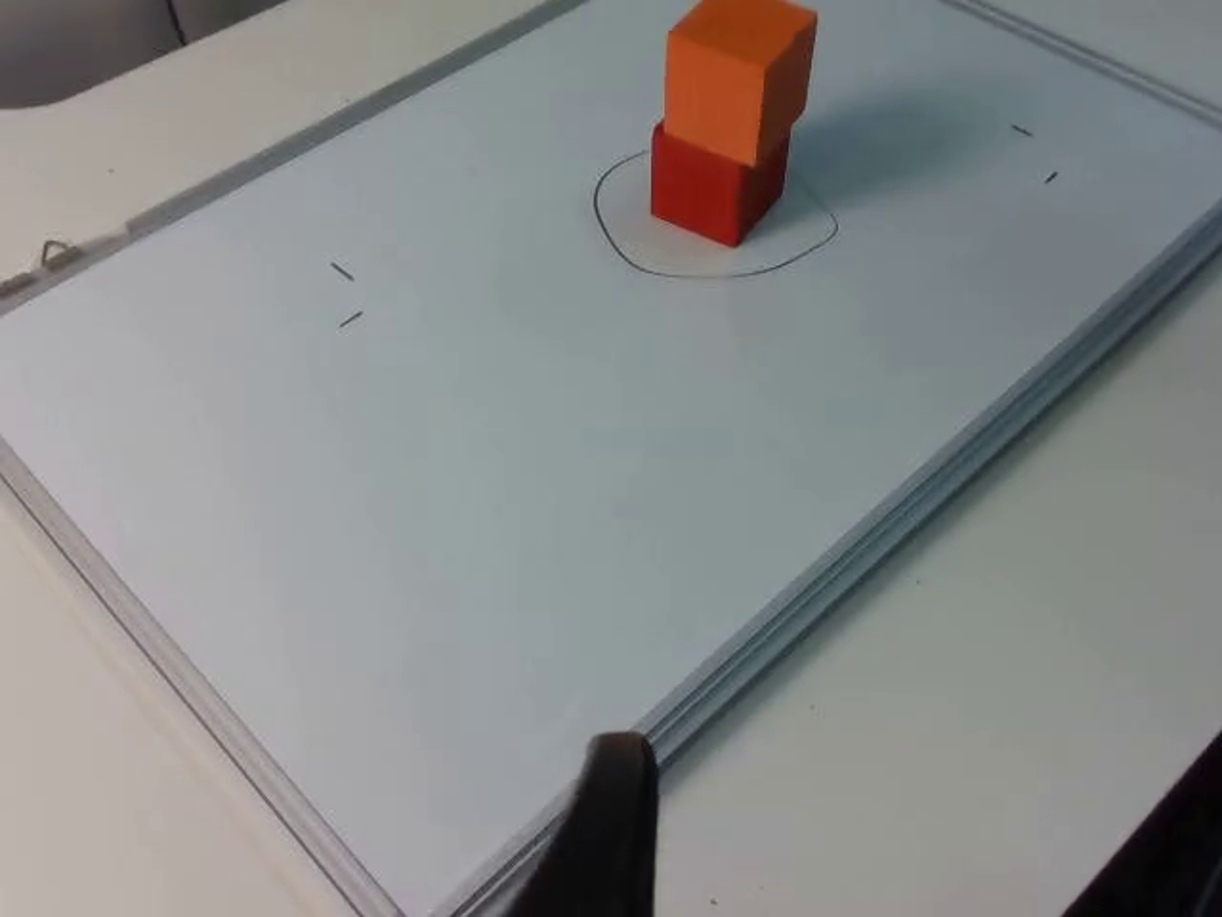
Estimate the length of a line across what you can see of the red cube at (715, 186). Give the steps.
True size ≈ 6.5 cm
Endpoints: (651, 179), (779, 193)
Apparent size = √((779 - 651)² + (193 - 179)²) = 129 px
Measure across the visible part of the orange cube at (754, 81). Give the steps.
True size ≈ 6.7 cm
Endpoints: (667, 70), (807, 88)
Apparent size = √((807 - 667)² + (88 - 70)²) = 141 px
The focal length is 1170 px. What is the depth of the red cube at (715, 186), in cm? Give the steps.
Depth = focal length · true size / apparent size = 1170 · 6.5 / 129 = 59.0 cm
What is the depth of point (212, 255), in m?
0.585
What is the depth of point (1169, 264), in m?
0.565
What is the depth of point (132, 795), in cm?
41.3
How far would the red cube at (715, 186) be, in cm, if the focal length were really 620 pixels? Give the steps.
Depth = focal length · true size / apparent size = 620 · 6.5 / 129 = 31.2 cm
